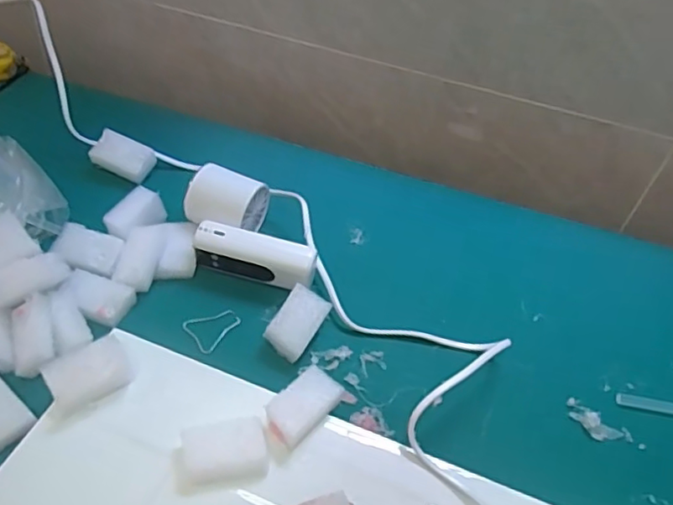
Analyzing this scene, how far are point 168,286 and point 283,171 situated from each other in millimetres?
219

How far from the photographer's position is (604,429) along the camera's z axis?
42.5 centimetres

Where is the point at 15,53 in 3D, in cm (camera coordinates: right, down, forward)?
(-34.4, -21.4, 63.5)

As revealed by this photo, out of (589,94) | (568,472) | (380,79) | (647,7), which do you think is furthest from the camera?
(380,79)

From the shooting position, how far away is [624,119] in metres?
0.633

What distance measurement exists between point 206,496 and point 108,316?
15.5cm

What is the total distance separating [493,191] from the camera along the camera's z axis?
724 mm

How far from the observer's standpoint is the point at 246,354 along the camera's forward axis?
43.7 centimetres

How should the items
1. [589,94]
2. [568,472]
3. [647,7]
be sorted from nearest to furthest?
[568,472] < [647,7] < [589,94]

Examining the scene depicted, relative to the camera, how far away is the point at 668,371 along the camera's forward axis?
46.8 cm

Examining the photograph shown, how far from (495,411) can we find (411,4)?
42.2cm

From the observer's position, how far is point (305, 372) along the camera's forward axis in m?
0.400

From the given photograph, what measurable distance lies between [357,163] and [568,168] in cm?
25.2

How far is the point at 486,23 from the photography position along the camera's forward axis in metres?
0.607

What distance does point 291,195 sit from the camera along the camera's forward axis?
510 millimetres

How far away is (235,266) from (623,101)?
0.443 metres

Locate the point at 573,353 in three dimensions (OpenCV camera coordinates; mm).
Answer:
(190, 81, 473)

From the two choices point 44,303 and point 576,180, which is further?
point 576,180

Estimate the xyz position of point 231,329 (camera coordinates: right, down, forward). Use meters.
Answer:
(-0.080, 0.059, 0.451)

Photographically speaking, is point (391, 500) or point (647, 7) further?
point (647, 7)

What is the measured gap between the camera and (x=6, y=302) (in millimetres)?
404

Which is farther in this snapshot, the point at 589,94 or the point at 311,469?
the point at 589,94

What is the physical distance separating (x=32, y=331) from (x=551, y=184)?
22.37 inches
